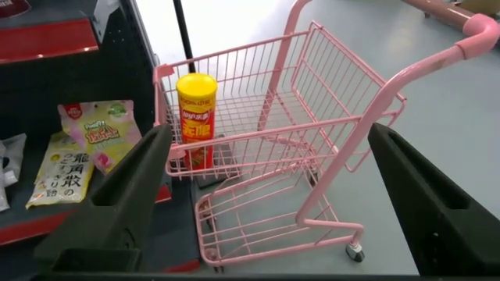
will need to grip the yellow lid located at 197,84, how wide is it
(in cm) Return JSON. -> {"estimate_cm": 6.6}
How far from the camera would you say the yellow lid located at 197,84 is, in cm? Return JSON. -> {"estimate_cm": 42.8}
